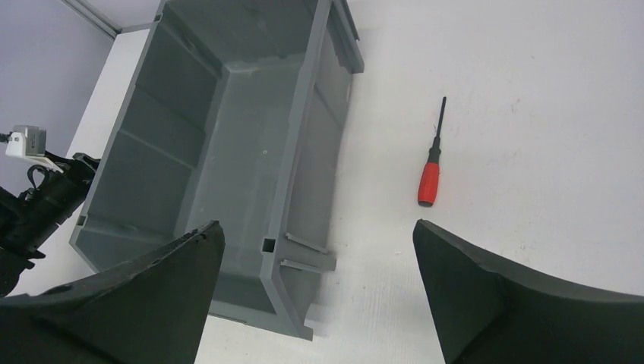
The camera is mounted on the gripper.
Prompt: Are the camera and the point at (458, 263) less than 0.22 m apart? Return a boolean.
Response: True

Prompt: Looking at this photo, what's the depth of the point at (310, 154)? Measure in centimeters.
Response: 38.4

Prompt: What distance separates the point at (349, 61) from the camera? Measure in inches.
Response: 19.8

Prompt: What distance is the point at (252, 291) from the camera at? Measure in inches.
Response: 17.1

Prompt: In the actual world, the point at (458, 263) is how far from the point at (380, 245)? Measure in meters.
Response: 0.338

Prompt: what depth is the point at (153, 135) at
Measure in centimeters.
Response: 49.0

